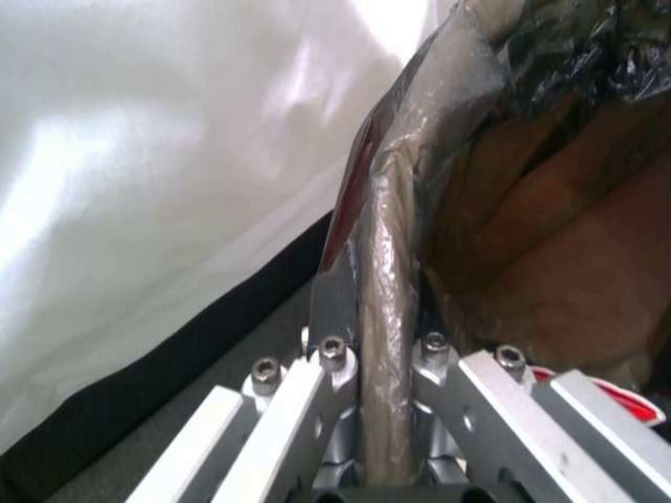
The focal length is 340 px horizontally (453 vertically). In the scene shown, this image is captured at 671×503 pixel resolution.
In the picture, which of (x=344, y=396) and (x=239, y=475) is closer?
(x=239, y=475)

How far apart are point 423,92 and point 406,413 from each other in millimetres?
81

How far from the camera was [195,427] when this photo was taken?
0.260 feet

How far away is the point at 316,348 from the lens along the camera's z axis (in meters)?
0.104

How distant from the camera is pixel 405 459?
0.094 meters

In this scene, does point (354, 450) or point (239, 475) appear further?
point (354, 450)

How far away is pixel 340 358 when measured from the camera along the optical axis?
0.099m

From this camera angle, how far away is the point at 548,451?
0.066m

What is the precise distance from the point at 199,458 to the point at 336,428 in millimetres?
40

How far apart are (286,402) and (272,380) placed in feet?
0.049

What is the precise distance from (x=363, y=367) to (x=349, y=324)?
0.012m

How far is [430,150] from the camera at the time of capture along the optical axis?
4.55 inches

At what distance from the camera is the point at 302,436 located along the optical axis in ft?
0.263

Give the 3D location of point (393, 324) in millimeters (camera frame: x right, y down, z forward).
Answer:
(17, 15, 100)

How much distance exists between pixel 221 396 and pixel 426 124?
90mm

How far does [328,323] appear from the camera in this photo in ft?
0.364

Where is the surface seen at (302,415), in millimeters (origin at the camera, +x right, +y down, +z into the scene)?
(-7, 28, 80)

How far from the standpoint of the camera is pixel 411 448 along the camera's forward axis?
0.095m

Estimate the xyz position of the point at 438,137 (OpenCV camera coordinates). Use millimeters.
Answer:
(36, -31, 118)

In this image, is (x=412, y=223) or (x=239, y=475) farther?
(x=412, y=223)

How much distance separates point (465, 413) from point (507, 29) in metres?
0.114
